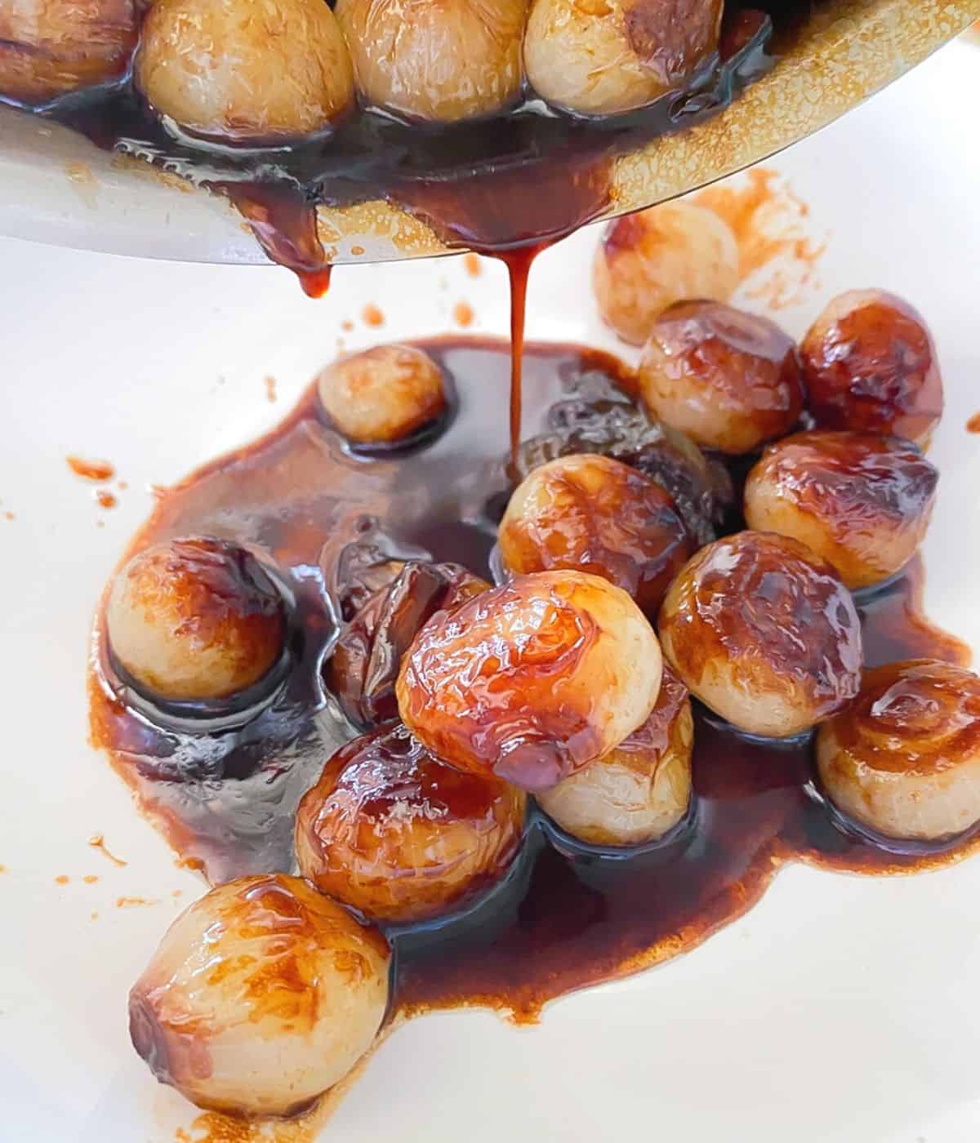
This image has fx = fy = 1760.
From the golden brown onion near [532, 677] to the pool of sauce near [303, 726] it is 5 cm.
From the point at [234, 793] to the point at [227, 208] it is 8 cm.
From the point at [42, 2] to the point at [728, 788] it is 13 cm.
